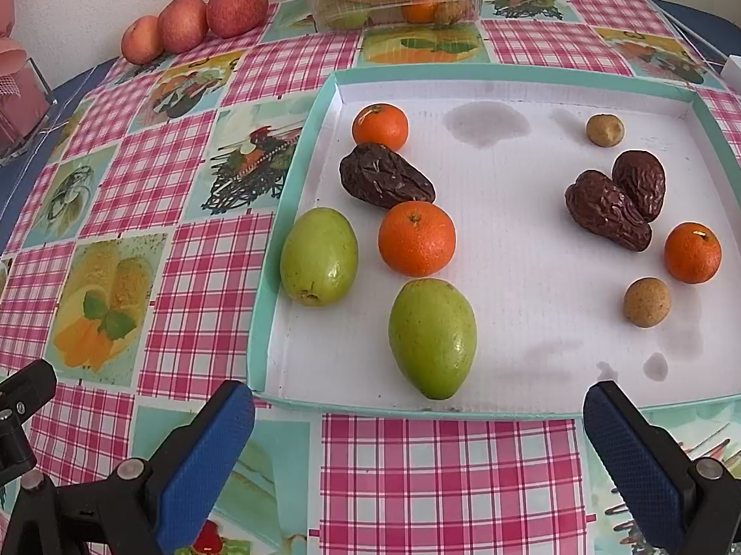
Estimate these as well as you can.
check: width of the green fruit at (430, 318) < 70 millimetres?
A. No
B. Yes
B.
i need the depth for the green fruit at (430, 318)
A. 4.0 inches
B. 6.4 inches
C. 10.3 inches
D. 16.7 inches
B.
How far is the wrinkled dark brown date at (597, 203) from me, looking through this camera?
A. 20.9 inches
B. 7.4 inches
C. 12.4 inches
B.
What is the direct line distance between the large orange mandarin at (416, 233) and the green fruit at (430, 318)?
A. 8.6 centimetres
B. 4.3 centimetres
B.
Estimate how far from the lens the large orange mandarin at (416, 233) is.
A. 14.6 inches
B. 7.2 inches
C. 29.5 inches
B.
